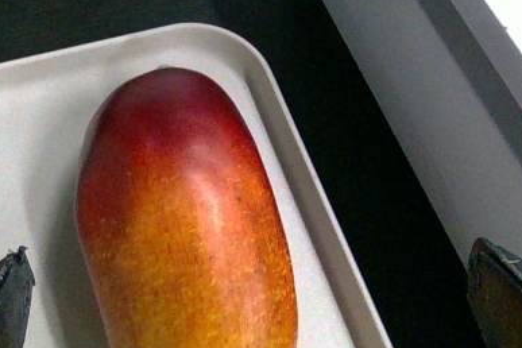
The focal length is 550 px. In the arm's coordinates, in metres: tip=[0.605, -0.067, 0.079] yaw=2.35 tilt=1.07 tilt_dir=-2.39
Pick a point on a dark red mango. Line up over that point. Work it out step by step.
Dark red mango: pixel (186, 259)
Where the gripper would land: (231, 308)
Offset right in the picture ≈ -0.011 m
Offset up in the picture ≈ 0.012 m
Picture right, in the arm's axes = (cos(yaw), sin(yaw)) = (cos(2.35), sin(2.35)) = (-0.703, 0.711)
Picture up, in the arm's axes = (-sin(yaw), cos(yaw)) = (-0.711, -0.703)
Move = offset right * picture right + offset up * picture up = -0.011 * (-0.703, 0.711) + 0.012 * (-0.711, -0.703) = (-0.001, -0.016) m
Target = tip + move = (0.605, -0.067) + (-0.001, -0.016) = (0.604, -0.083) m
Distance to move = sqrt((-0.001)^2 + (-0.016)^2) = 0.016 m
Lined up before the move (within 0.02 m)? 0.016 < 0.02, so yes
